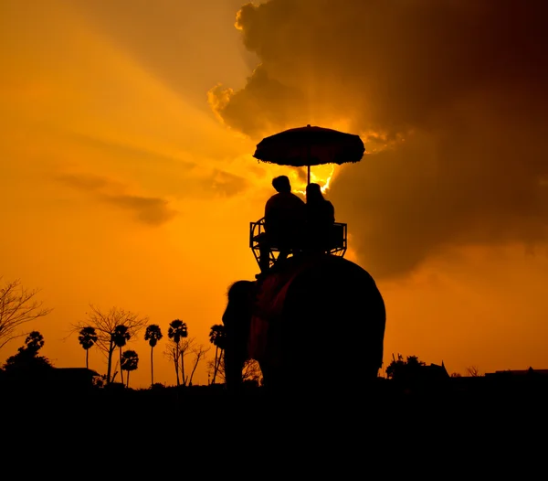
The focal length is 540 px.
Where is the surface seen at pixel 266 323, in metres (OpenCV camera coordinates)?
(-0.14, 1.50, 9.78)

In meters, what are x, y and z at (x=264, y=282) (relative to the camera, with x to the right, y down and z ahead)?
(-0.20, 0.87, 11.25)

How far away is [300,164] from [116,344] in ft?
134

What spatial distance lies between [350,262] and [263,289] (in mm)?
2131

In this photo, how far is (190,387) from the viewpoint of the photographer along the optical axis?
142 feet

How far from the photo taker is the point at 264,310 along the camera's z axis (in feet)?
33.3

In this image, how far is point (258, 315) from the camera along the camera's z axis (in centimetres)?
1048

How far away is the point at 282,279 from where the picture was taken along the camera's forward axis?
395 inches

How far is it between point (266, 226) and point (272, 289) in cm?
208

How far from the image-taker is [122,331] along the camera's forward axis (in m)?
53.0

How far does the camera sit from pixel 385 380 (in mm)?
26719

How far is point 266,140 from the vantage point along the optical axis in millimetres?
13062

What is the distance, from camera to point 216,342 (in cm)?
6462

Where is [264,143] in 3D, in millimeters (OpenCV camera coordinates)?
(-235, -2379, 13203)

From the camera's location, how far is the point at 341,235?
38.7 feet

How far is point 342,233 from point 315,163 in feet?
12.1

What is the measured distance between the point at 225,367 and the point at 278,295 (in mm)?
5473
